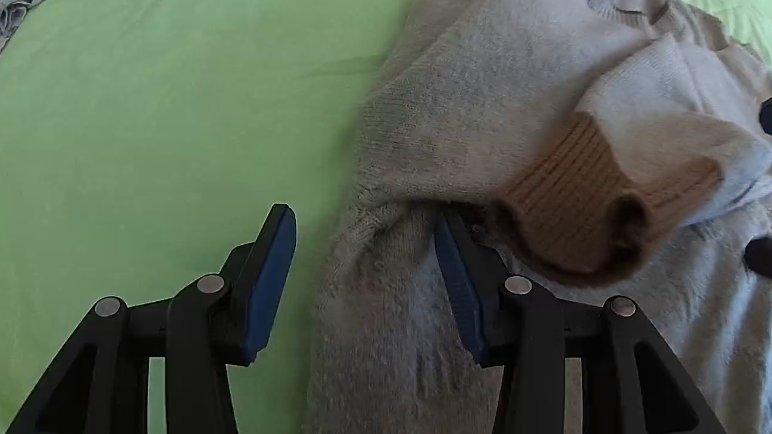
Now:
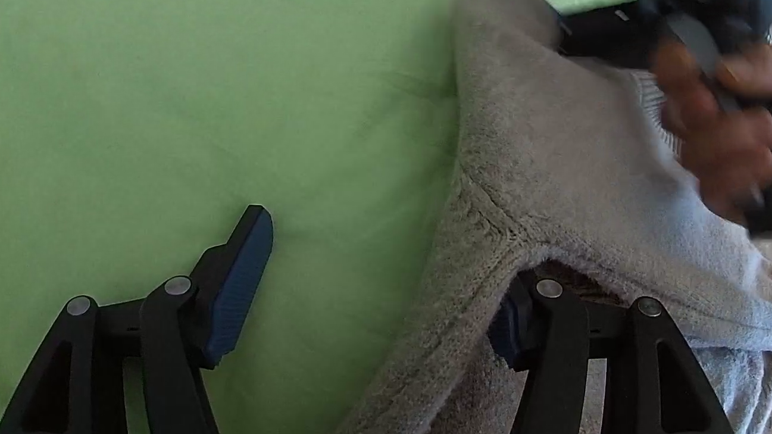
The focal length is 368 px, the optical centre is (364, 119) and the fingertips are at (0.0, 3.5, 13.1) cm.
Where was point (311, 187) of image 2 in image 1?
[293, 189]
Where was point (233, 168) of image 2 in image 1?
[223, 196]
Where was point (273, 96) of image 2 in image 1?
[235, 125]
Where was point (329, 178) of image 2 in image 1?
[306, 176]
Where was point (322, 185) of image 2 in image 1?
[303, 183]
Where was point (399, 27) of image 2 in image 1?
[326, 14]
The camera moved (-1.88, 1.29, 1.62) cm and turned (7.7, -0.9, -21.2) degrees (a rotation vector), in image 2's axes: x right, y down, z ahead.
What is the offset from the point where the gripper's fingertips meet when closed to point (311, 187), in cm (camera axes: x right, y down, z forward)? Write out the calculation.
Match in image 1: (293, 189)
Lens distortion: small
With the camera's turn undone = (293, 189) rotated by (-7.7, 0.9, 21.2) degrees = (267, 210)
Parallax in x = 267 - 311 = -44 px
Pixels from centre = 267 - 364 = -97 px
Depth = (focal length * move right - pixels from centre * move ahead) / parallax = (368 * (-1.88) - (-97) * 1.62) / (-44) = (-691.84 - (-157.14)) / (-44) = -534.7 / (-44) = 12.2 cm
Right of the camera = (x - centre x) * depth / focal length = (311 - 364) * 12.2 / 368 = -1.8 cm
Down from the camera = (y - centre y) * depth / focal length = (187 - 119) * 12.2 / 368 = 2.3 cm
From the fingertips = (right, down, depth) - fingertips = (-1.8, 2.3, 12.2) - (0.0, 3.5, 13.1) = (-1.8, -1.2, -0.9) cm
Between the fingers? maybe
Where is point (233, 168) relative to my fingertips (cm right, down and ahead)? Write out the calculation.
Match in image 1: (223, 196)
Lens distortion: too large to triangulate
Depth by eye ≈ 11.3 cm
Right of the camera ≈ -4.2 cm
Down from the camera ≈ 1.6 cm
From the fingertips = (right, down, depth) - fingertips = (-4.2, 1.6, 11.3) - (0.0, 3.5, 13.1) = (-4.2, -1.9, -1.8) cm
Between the fingers? no
